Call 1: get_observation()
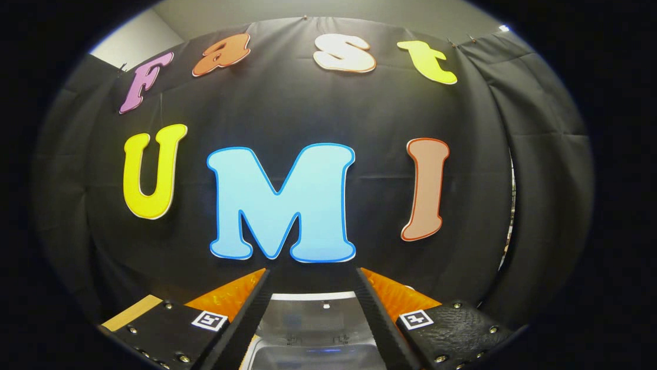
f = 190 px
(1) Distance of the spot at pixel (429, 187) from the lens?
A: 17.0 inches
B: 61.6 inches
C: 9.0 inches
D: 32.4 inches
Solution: A
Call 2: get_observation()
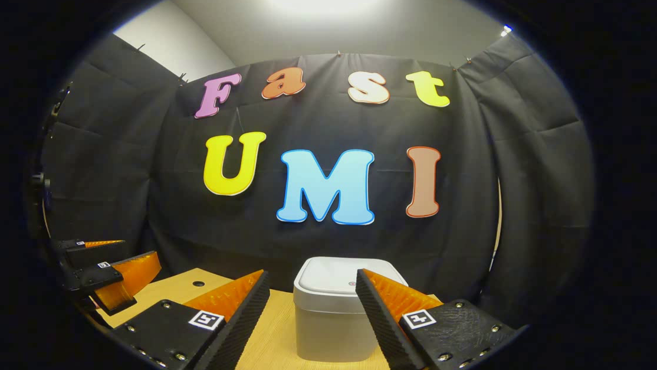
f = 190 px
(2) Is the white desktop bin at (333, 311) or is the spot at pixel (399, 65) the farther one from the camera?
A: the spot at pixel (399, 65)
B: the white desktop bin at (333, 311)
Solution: A
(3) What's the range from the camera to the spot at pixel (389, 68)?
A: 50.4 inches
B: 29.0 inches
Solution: B
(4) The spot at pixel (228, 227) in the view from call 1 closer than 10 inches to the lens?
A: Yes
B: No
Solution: B
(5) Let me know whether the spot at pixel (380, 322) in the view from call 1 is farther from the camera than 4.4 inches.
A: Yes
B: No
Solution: B
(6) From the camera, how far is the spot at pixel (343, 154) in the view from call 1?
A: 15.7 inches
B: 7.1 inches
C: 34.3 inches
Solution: A
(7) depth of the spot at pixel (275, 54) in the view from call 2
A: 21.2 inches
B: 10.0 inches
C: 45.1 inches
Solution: C
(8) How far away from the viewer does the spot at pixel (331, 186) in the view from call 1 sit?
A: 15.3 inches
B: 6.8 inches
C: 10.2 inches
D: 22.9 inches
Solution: A
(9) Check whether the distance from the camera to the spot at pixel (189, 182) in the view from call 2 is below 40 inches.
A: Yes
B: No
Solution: A
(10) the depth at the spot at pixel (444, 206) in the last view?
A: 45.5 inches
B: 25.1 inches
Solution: B
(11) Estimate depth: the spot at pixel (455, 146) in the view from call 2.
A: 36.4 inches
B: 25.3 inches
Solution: B
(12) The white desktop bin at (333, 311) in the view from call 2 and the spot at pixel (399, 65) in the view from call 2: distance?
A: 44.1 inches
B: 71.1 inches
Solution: A
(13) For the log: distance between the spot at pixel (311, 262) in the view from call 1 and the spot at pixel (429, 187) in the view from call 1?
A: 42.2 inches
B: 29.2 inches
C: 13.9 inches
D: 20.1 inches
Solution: C
